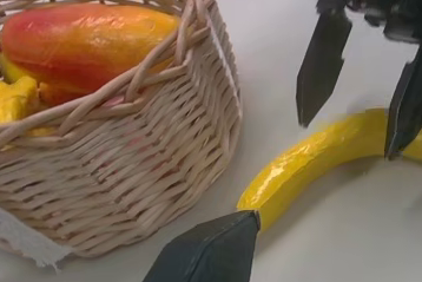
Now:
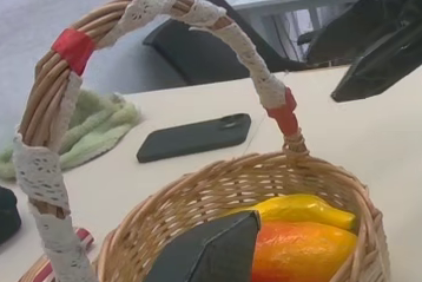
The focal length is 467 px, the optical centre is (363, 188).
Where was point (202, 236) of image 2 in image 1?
on the gripper
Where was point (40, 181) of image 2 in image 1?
out of view
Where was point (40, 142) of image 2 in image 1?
out of view
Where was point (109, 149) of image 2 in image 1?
out of view
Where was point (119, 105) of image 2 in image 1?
out of view
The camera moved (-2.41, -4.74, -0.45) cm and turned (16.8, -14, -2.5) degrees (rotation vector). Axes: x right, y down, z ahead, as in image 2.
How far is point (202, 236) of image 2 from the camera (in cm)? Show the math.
Match in image 1: it moves with the camera, so can't triangulate
Estimated depth ≈ 7.9 cm
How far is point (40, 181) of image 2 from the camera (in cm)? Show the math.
Match in image 1: out of view, so can't triangulate
Estimated depth ≈ 19.5 cm
